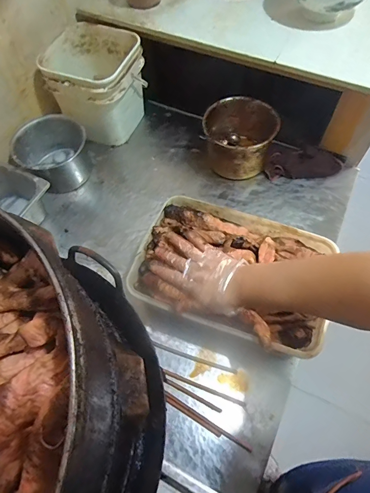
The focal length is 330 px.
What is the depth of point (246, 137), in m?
0.78
